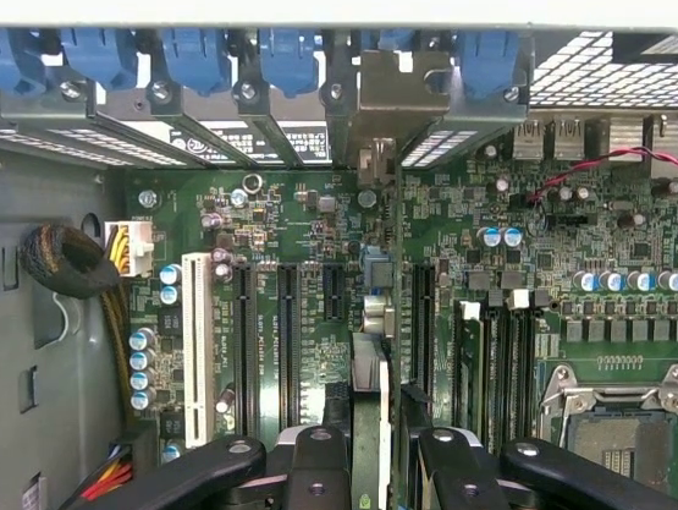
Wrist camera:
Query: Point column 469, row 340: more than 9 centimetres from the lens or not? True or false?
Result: True
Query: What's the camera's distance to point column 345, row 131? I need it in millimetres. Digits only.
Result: 131
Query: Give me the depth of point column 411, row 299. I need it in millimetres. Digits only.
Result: 221
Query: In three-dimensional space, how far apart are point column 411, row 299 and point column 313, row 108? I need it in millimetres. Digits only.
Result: 125
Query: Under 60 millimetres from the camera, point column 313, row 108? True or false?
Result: False
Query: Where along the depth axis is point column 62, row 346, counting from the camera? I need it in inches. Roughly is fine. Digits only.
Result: 7
